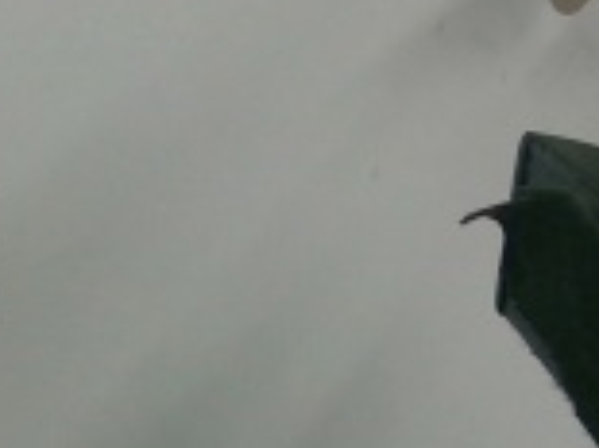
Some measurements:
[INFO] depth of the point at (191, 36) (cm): 23.1
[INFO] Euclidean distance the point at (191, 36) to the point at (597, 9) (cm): 12.1
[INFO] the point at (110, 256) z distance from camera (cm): 19.7
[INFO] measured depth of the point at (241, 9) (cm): 23.8
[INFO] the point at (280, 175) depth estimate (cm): 21.6
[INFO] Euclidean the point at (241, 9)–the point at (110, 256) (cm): 8.5
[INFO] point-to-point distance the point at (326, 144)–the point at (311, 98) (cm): 1.5
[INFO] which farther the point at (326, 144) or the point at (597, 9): point at (597, 9)
